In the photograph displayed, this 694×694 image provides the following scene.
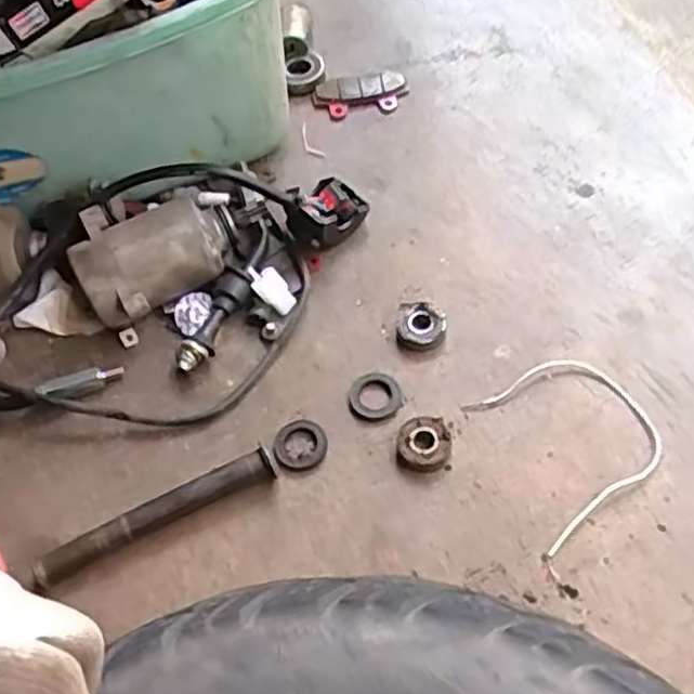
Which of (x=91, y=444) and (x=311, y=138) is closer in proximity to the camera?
(x=91, y=444)

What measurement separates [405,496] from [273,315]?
0.490ft

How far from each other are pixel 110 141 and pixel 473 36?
326mm

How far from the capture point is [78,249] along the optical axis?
1.581 ft

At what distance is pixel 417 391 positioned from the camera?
18.40 inches

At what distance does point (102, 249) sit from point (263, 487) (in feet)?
0.59

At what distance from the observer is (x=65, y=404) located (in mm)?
473

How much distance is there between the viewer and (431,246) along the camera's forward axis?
527 millimetres

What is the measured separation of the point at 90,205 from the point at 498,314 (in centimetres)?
27.4

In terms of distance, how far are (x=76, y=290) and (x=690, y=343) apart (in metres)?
0.40

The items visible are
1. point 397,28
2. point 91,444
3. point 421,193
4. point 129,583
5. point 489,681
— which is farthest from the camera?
point 397,28

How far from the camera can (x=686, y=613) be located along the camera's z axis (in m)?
0.39

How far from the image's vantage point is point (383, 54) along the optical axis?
0.63 m

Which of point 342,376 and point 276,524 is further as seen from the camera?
point 342,376

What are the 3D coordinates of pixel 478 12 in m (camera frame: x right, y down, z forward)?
(0.114, -0.291, 0.657)

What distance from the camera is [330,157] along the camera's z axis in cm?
58.3

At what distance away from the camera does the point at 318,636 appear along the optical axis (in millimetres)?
293

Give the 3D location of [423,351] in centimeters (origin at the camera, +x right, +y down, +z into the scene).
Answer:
(4.9, 0.3, 48.2)

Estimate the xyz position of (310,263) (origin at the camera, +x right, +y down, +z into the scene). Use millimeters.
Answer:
(-25, -58, 522)

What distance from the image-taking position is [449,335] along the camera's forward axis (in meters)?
0.48

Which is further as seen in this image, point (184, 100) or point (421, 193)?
point (421, 193)

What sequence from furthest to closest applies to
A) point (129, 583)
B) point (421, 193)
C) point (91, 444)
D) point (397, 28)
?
point (397, 28), point (421, 193), point (91, 444), point (129, 583)

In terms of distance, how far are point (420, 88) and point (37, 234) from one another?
318 mm
